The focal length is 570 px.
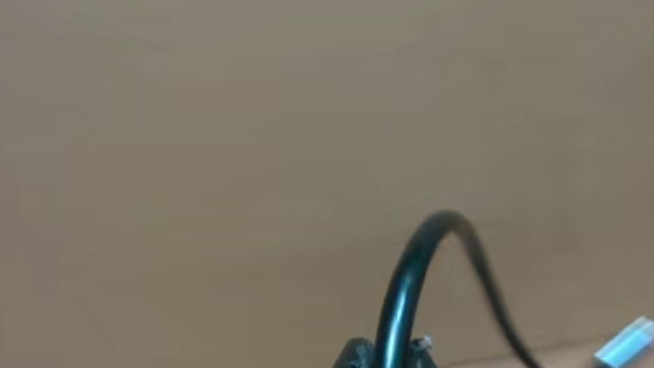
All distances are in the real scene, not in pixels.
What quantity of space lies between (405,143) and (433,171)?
4.7 centimetres

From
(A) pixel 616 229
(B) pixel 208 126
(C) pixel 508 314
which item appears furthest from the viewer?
(C) pixel 508 314

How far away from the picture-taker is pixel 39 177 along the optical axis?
612 millimetres

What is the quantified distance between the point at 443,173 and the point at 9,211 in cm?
46.0

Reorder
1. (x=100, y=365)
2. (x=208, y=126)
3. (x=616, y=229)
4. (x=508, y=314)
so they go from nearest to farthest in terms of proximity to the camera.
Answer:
(x=208, y=126) < (x=616, y=229) < (x=508, y=314) < (x=100, y=365)

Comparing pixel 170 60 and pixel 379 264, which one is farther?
pixel 379 264

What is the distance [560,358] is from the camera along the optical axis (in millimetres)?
728

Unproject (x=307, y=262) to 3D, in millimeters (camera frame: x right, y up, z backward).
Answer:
(-20, -91, -667)

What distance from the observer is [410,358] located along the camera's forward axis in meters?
0.08

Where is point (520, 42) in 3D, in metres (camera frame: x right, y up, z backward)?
(0.181, 0.132, -0.510)

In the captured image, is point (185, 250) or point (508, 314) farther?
point (508, 314)

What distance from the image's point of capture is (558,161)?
58.0 cm

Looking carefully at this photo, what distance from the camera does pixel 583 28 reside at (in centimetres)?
50.0

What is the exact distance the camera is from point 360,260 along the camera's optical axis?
66.4cm

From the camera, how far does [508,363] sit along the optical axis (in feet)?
2.44

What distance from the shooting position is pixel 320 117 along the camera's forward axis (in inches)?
22.13

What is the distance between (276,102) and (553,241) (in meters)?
0.36

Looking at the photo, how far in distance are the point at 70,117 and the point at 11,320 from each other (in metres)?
0.31

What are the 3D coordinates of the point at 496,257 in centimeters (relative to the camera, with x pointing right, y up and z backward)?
(20.2, -8.7, -65.8)

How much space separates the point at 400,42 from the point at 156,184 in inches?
11.49

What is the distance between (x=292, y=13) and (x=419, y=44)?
0.12m

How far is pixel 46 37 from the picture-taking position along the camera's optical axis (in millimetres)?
529
